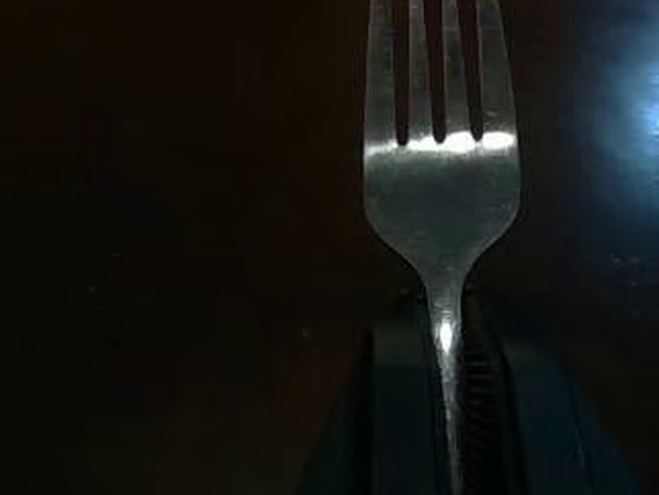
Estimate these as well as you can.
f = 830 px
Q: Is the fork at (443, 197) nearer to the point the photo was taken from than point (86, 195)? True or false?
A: true
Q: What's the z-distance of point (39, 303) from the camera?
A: about 20.2 cm
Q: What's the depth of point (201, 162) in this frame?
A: about 23.2 cm
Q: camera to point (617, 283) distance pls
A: about 19.8 cm
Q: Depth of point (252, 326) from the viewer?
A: about 19.3 cm
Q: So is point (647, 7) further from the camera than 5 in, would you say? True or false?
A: true
